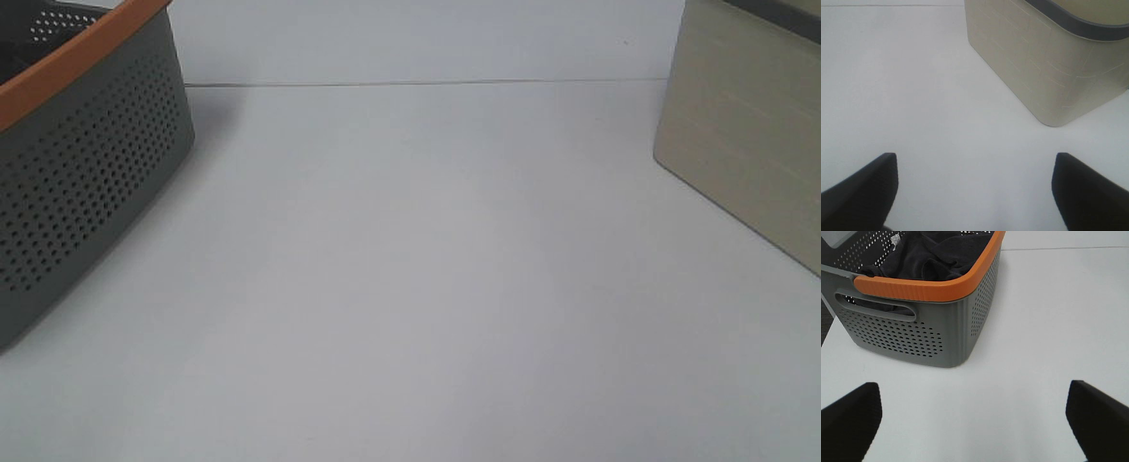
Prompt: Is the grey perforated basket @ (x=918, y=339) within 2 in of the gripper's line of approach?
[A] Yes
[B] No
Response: [B] No

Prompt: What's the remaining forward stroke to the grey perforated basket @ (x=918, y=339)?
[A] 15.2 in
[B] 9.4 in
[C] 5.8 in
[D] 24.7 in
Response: [B] 9.4 in

